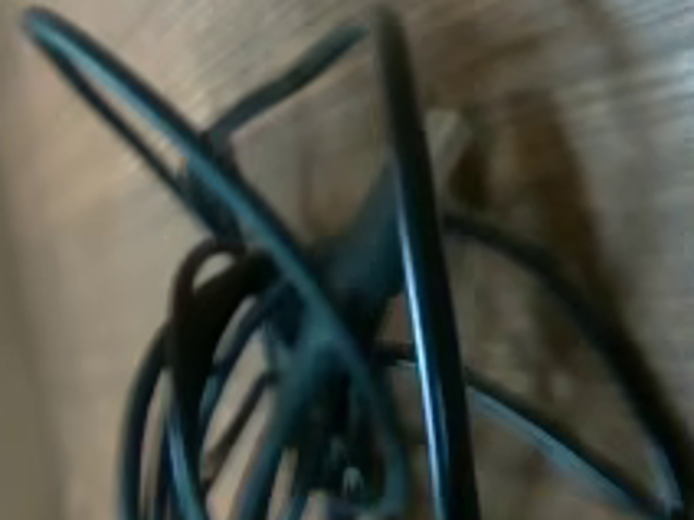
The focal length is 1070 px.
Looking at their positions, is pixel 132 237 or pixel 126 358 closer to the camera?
pixel 132 237

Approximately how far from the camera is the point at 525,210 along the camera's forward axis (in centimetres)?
16.4

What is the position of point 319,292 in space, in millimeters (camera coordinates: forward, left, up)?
(179, 4, -5)

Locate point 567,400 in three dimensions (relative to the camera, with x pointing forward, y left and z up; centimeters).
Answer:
(16.5, -3.5, -2.2)

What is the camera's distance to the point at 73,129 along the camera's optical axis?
0.523 m

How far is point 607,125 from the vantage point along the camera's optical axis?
0.141 metres

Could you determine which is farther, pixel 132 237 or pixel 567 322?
pixel 132 237

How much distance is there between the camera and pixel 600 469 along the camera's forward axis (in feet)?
0.510

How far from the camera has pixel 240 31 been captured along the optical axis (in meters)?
0.271

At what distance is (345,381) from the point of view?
0.186 meters

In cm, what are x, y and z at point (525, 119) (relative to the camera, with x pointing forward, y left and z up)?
(15.9, -2.7, 2.1)

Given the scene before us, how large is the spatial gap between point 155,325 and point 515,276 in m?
0.293

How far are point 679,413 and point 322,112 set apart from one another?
118mm

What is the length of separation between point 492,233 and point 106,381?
17.60 inches

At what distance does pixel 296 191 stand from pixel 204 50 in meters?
0.069

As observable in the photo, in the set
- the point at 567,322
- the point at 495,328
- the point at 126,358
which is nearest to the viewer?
the point at 567,322

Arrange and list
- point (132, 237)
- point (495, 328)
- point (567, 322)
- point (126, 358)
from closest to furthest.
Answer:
point (567, 322)
point (495, 328)
point (132, 237)
point (126, 358)

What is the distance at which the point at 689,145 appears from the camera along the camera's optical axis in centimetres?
12.7

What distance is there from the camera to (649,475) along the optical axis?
0.492 ft

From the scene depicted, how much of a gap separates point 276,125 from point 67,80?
0.901 feet

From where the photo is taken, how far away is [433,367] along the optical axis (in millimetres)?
98

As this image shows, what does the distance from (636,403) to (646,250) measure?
2.2cm
